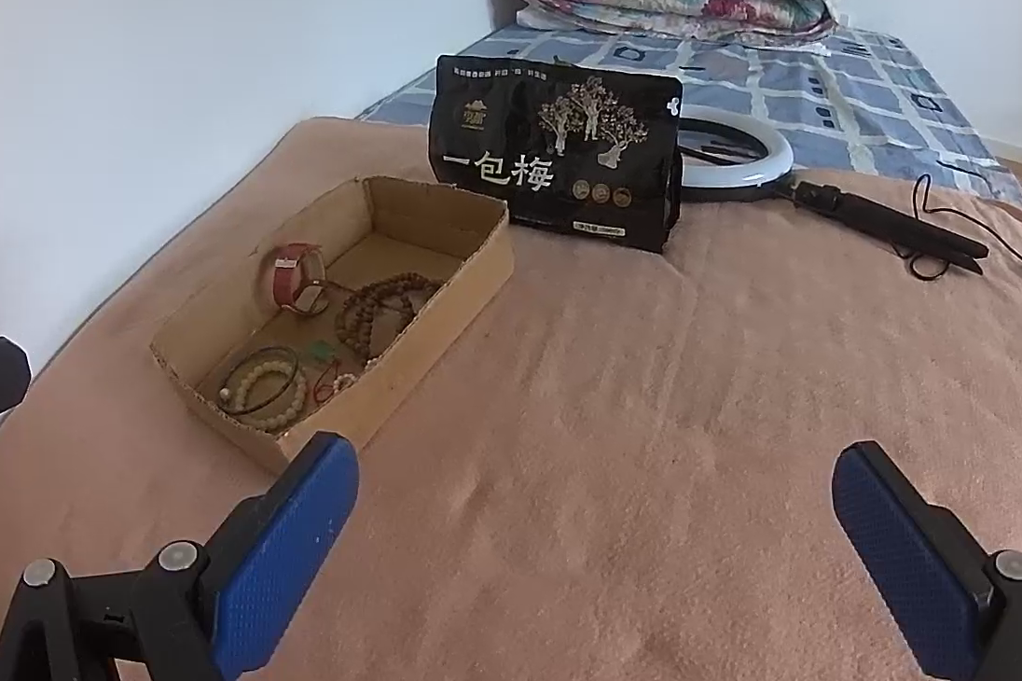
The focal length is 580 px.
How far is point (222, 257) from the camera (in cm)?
49.5
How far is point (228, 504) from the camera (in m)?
0.289
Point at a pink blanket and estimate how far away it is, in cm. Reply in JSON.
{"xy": [593, 600], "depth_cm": 25.8}
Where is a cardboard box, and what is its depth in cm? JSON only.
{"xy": [376, 229], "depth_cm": 51.6}
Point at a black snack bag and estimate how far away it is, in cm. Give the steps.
Position in the image: (577, 149)
Edge pixels: (547, 227), (566, 65)
Apparent size = √((566 - 547)² + (227 - 65)²) = 163 px
Physical size ≈ 14.6 cm
Depth = focal length · physical size / apparent size = 580 · 14.6 / 163 = 52.0 cm
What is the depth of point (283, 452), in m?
0.265
